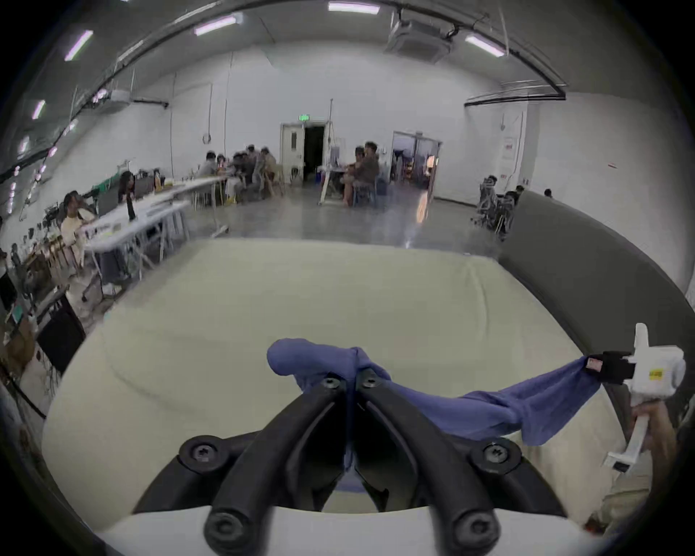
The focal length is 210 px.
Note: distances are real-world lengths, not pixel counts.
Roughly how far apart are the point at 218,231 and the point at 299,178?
14.656 ft

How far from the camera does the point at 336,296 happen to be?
697mm

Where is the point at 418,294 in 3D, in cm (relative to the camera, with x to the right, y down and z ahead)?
(26.5, 6.1, 74.1)

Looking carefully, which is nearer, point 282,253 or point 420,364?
point 420,364

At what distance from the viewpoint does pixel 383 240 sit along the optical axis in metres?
2.594

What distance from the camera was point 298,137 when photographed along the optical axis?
5.259m

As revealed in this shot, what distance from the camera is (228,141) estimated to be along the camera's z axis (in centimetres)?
499.0

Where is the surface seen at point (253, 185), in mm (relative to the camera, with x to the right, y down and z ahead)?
(-1957, -1940, 3736)

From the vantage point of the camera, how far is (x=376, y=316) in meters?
0.624

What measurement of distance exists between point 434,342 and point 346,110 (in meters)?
6.822

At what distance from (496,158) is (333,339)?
8742 millimetres

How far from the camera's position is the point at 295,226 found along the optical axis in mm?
2764

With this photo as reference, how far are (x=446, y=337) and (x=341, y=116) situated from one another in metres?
6.738

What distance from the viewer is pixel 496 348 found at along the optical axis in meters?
0.520

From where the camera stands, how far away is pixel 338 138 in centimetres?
535.0

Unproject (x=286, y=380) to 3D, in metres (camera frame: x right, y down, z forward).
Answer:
(-0.138, 0.228, 0.414)

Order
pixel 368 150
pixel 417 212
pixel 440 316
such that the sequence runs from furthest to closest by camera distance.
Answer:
pixel 417 212 > pixel 368 150 > pixel 440 316

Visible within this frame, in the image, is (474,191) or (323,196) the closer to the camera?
(323,196)

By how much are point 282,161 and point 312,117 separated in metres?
1.703

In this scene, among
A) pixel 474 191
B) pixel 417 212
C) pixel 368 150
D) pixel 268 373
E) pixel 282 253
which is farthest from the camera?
pixel 474 191

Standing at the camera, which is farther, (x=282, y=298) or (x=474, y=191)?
(x=474, y=191)

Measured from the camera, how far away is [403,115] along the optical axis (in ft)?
16.306

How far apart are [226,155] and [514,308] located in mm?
7741
